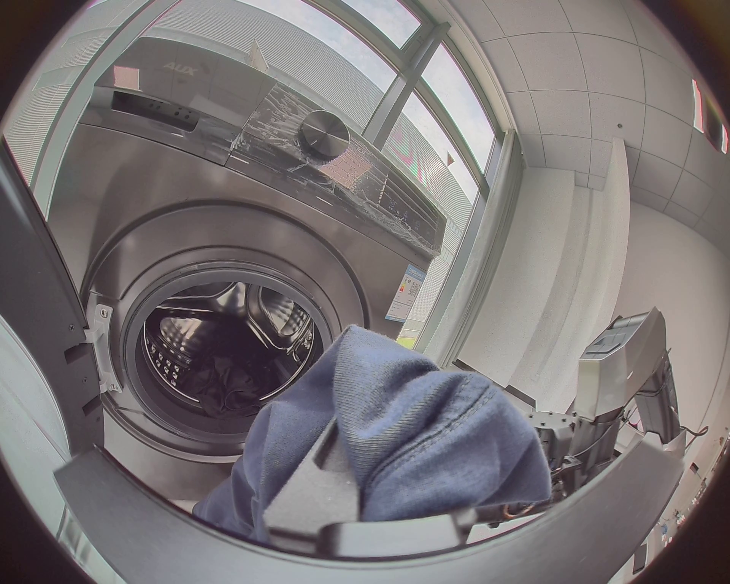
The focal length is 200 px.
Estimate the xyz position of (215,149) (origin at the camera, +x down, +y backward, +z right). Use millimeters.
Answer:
(-138, -137, -146)

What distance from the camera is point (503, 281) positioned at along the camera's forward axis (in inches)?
78.77

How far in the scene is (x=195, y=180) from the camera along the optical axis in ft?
0.458

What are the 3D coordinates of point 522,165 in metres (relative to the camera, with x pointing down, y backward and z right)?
(-1.624, -1.830, 2.047)

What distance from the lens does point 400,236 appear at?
30.7 centimetres

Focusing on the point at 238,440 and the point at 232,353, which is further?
the point at 232,353

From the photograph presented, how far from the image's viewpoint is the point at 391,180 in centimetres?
26.8

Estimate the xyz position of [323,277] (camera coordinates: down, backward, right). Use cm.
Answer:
(-1.9, -26.9, -5.7)

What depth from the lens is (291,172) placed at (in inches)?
7.33

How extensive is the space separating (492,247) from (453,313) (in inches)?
32.40

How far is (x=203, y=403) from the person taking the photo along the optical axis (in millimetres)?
275

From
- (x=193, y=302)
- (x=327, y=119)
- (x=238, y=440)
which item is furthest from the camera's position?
(x=193, y=302)

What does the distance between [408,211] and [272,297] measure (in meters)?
0.415

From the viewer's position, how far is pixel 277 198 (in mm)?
193

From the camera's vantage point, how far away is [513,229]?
198.0cm

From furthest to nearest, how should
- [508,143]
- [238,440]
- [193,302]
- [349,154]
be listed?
[508,143] > [193,302] > [238,440] > [349,154]

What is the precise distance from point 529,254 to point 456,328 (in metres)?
1.272

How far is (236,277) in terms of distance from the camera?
20.1 centimetres

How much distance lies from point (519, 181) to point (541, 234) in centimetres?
74.7

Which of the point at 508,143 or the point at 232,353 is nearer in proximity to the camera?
the point at 232,353

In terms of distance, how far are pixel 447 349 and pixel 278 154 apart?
2015mm

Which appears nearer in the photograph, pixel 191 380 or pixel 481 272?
pixel 191 380

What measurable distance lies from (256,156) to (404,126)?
4.217ft
